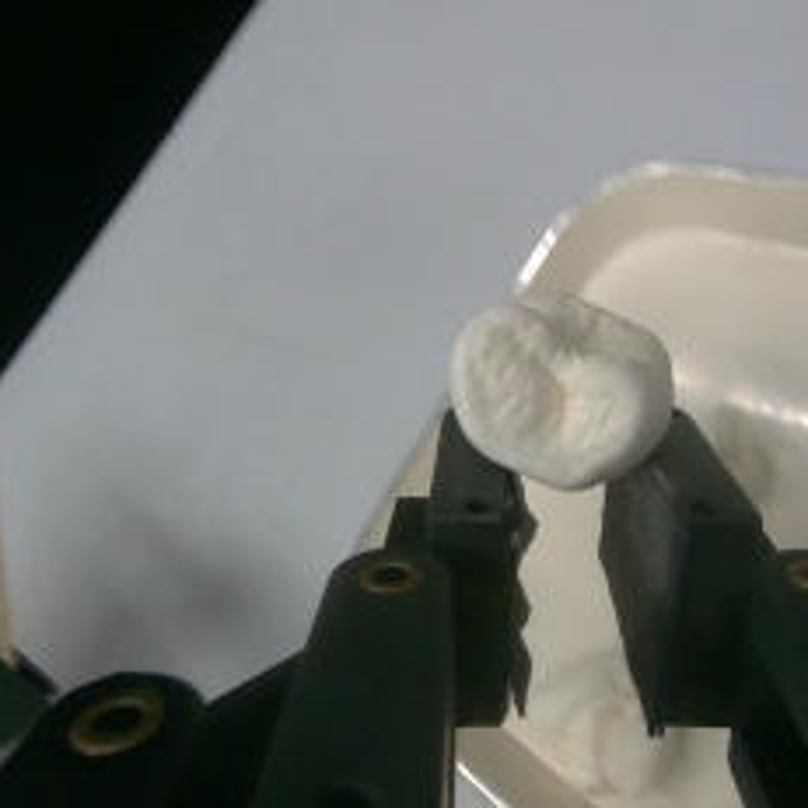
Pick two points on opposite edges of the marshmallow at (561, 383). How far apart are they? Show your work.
Actual size ~ 2.2 cm
Edges: (520, 475), (596, 309)
Size in pixels = sqrt((596 - 520)**2 + (475 - 309)**2) = 183 px
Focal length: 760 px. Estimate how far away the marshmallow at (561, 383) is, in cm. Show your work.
Depth = focal length * actual size / size in pixels = 760 * 2.2 / 183 = 9.1 cm
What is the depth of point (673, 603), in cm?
7.7
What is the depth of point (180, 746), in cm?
5.4
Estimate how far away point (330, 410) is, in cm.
25.7
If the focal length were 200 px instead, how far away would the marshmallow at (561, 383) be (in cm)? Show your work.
Depth = focal length * actual size / size in pixels = 200 * 2.2 / 183 = 2.4 cm
